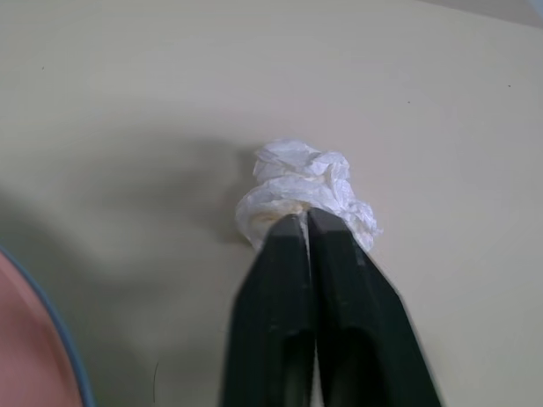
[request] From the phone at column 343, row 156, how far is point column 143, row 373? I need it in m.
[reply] I don't see a phone.
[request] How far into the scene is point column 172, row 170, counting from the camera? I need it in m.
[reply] 0.143 m
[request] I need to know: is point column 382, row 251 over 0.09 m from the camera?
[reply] yes
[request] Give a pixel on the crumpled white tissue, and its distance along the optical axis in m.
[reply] column 305, row 181, 0.121 m
